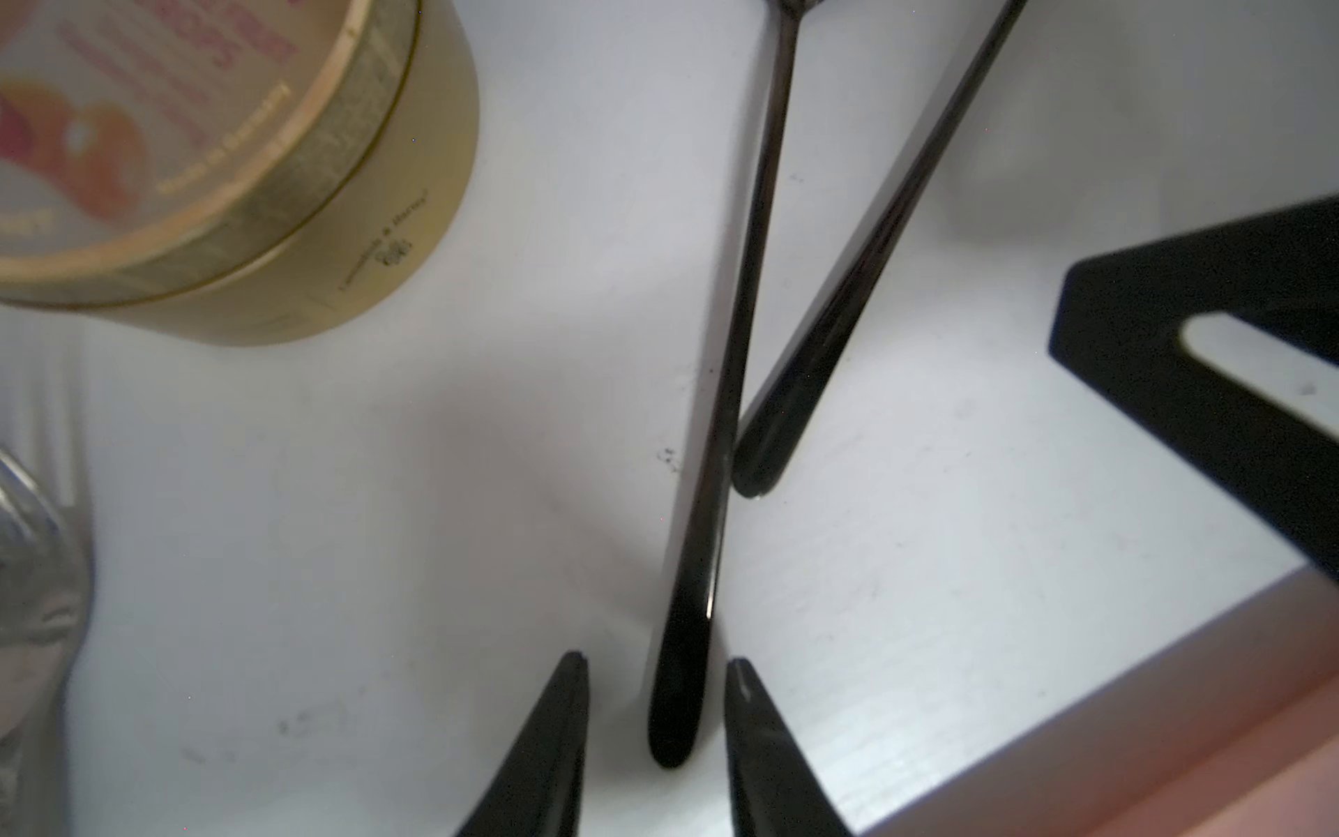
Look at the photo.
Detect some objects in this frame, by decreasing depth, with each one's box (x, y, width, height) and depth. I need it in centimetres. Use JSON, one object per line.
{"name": "black spoon", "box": [733, 0, 294, 497], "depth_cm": 9.9}
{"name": "black spoon", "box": [648, 0, 174, 768], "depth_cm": 9.5}
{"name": "gold round tin", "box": [0, 0, 478, 345], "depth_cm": 6.2}

